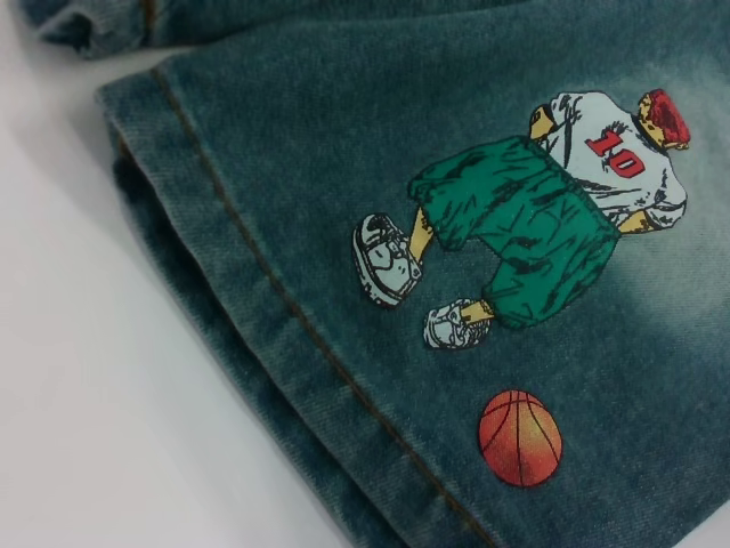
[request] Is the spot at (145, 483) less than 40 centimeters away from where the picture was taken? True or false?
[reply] True
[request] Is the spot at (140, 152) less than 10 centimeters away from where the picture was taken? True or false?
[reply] False
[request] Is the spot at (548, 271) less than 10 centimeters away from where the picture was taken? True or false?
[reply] False
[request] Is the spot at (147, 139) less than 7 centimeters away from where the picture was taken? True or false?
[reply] False
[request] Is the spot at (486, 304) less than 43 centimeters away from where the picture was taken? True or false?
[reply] True
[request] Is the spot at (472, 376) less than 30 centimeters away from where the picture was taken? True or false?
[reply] True
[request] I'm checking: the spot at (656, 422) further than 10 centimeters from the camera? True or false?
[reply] True
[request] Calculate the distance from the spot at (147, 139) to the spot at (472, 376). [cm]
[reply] 11 centimeters
